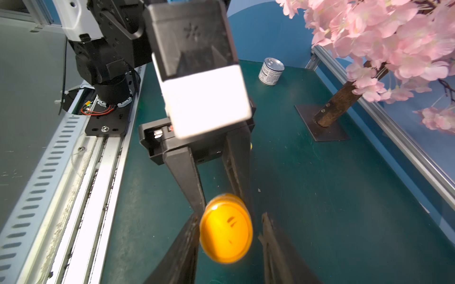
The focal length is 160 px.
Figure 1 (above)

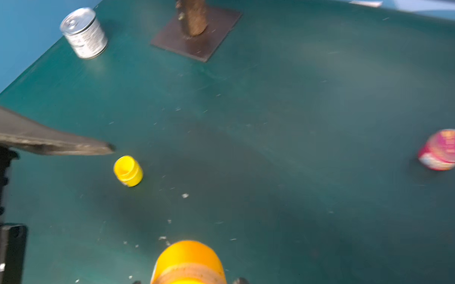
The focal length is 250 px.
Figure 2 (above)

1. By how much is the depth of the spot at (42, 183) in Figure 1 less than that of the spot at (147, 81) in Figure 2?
213 millimeters
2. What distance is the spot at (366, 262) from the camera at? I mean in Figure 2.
305 millimeters
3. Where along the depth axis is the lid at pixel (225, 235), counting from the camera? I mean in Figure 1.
94 millimeters
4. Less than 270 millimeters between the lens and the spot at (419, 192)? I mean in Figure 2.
no
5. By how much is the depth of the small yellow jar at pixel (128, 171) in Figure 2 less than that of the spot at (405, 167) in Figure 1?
128 millimeters
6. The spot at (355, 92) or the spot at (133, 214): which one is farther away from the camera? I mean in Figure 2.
the spot at (355, 92)
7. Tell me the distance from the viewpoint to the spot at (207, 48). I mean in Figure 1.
68 millimeters
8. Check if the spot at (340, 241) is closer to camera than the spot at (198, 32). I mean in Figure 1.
no
